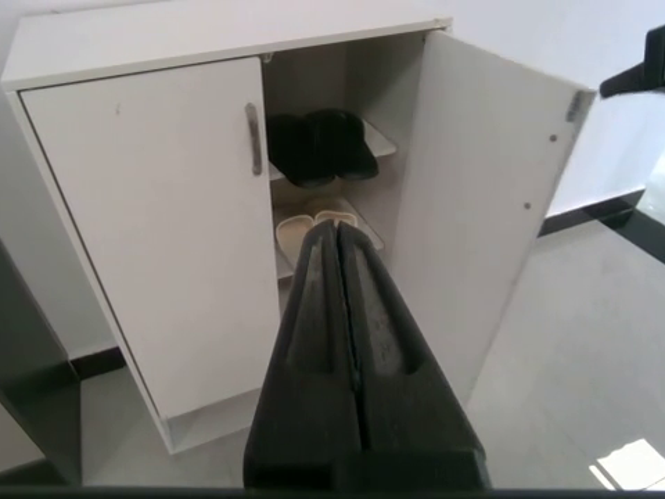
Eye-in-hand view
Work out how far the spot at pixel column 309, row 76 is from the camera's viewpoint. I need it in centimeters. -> Relative to the camera, the spot at pixel column 309, row 76 sits at a depth of 80.0 centimeters.
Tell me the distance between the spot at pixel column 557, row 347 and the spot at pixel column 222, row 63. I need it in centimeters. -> The Euclidean distance from the spot at pixel column 557, row 347 to the spot at pixel column 222, row 63 measures 120.1 centimeters.
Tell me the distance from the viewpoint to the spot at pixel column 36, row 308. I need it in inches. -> From the lens, the spot at pixel column 36, row 308 is about 32.3 inches away.
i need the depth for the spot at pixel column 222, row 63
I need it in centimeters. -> Looking through the camera, the spot at pixel column 222, row 63 is about 48.0 centimeters away.
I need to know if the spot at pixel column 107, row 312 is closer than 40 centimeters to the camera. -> No
